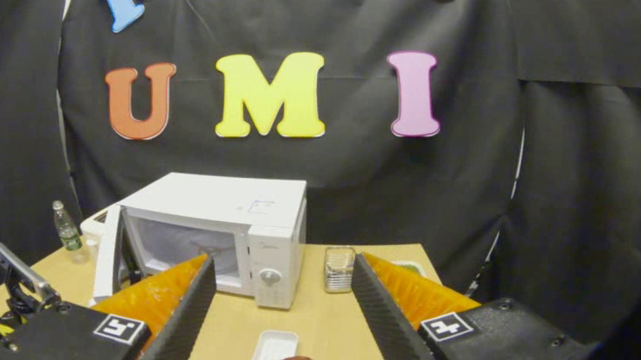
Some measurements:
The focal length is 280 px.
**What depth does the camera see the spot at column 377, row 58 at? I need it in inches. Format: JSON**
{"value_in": 31.3}

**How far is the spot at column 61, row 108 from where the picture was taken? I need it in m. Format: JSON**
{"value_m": 0.801}

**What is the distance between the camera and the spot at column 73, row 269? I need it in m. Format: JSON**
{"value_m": 0.502}

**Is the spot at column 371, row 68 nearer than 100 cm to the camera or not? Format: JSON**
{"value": true}

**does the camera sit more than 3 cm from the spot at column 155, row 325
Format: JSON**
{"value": true}

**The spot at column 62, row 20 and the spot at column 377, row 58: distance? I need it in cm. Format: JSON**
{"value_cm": 148.1}

